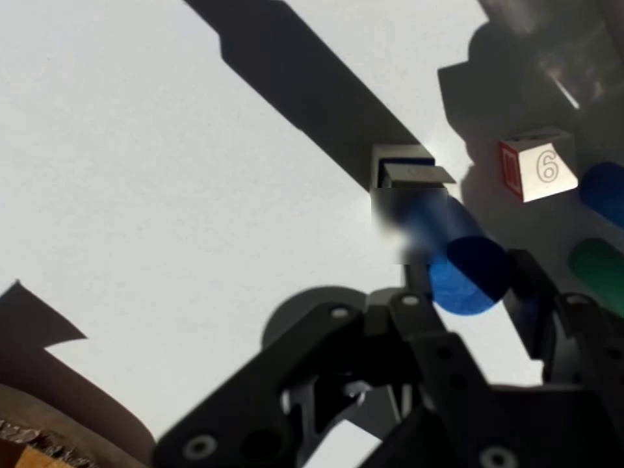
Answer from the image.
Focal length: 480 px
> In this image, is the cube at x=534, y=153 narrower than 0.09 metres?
Yes
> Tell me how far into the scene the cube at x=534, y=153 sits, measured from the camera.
24.4 centimetres
